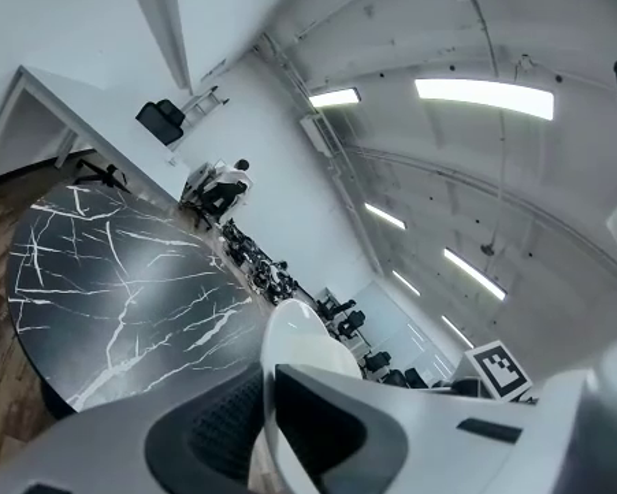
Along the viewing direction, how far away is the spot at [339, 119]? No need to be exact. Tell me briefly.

4.1 m, roughly.

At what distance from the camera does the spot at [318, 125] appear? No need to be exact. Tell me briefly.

Depth: 4.0 m.

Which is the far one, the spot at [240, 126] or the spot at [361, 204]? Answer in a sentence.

It's the spot at [361, 204].

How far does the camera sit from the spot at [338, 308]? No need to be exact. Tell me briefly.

About 5.0 m from the camera.

